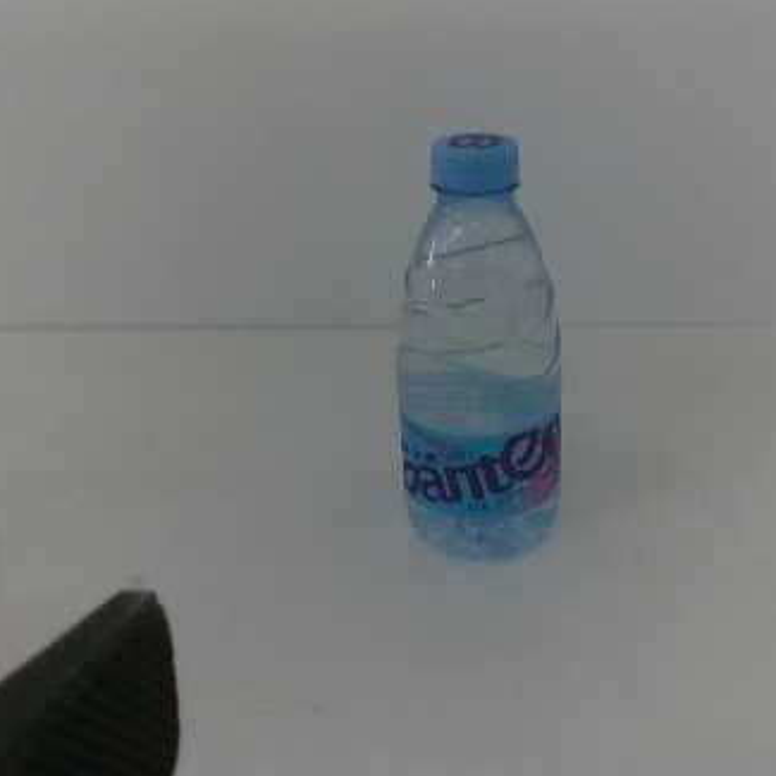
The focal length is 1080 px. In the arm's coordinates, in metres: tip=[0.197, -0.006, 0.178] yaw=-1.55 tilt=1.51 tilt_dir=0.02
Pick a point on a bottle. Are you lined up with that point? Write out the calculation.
Bottle: pixel (481, 371)
Spot straight below the gripper: below the picture
Gap right in the picture: about 0.005 m
Gap up in the picture: about 0.278 m
Picture right, in the arm's axes = (cos(yaw), sin(yaw)) = (cos(-1.55), sin(-1.55)) = (0.021, -1.000)
Picture up, in the arm's axes = (-sin(yaw), cos(yaw)) = (1.000, 0.021)
Move = gap right * picture right + gap up * picture up = 0.005 * (0.021, -1.000) + 0.278 * (1.000, 0.021) = (0.278, 0.001) m
New position = tip + move = (0.197, -0.006) + (0.278, 0.001) = (0.475, -0.005) m
Length of the move = sqrt(0.278^2 + 0.001^2) = 0.278 m
Lined up (within 0.02 m)? 0.278 >= 0.02, so no
